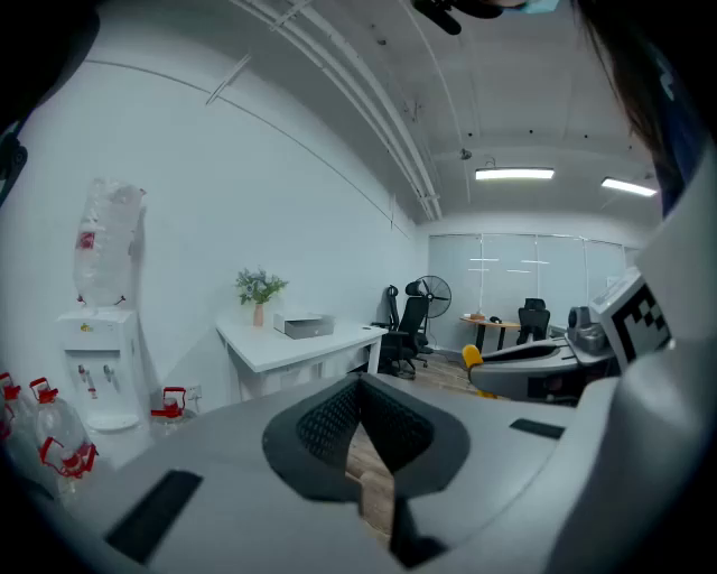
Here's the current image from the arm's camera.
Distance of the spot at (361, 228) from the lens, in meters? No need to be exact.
approximately 1.89 meters
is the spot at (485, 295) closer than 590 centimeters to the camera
yes
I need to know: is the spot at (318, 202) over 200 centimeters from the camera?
no
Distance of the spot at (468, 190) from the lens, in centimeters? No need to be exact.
approximately 256 centimeters
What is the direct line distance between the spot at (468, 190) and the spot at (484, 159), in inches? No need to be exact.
approximately 24 inches
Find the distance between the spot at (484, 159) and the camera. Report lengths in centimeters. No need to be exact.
approximately 207 centimeters
